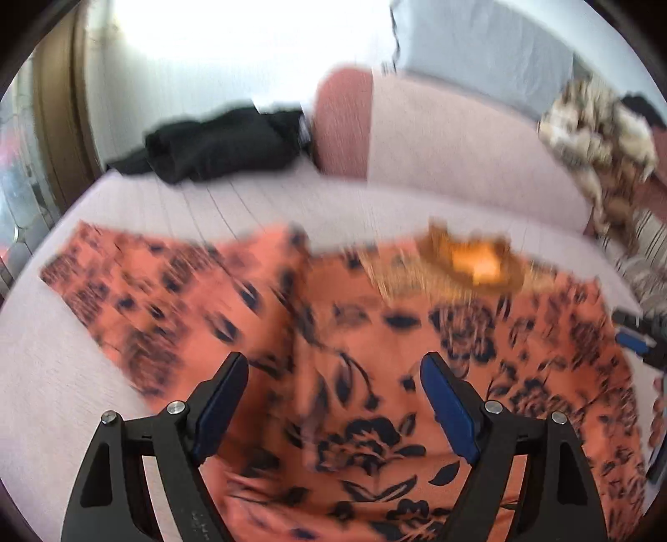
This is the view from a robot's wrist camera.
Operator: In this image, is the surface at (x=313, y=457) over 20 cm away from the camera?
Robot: Nope.
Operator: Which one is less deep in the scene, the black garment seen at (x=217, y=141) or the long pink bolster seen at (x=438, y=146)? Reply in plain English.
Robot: The black garment.
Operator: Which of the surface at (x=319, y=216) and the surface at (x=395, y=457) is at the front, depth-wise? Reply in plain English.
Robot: The surface at (x=395, y=457), by the look of it.
